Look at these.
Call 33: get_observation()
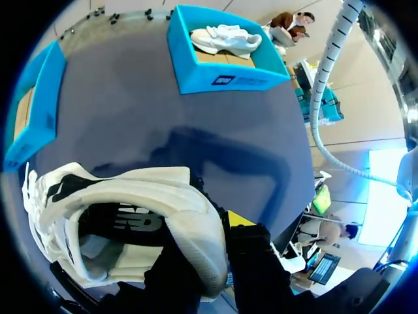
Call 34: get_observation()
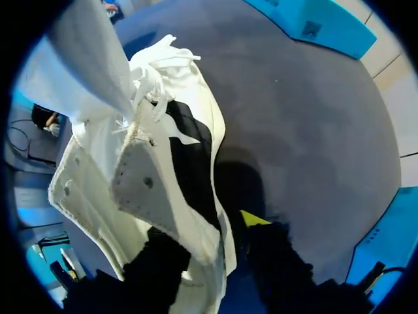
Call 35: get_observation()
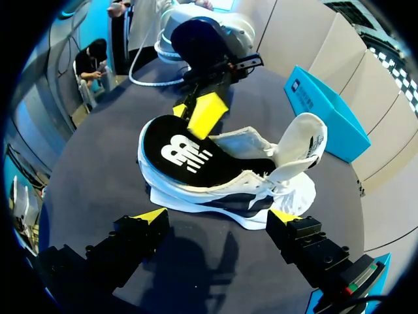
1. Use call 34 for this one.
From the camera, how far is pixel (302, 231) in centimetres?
12.8 centimeters
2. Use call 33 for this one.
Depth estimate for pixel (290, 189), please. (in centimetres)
57.3 centimeters
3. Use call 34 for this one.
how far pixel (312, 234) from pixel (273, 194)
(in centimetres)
8.4 centimeters
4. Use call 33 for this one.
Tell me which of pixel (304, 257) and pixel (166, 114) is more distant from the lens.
Pixel (304, 257)
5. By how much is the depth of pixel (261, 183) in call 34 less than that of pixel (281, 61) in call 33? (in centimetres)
24.4 centimeters
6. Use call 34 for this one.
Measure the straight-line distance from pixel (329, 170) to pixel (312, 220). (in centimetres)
6.6 centimeters
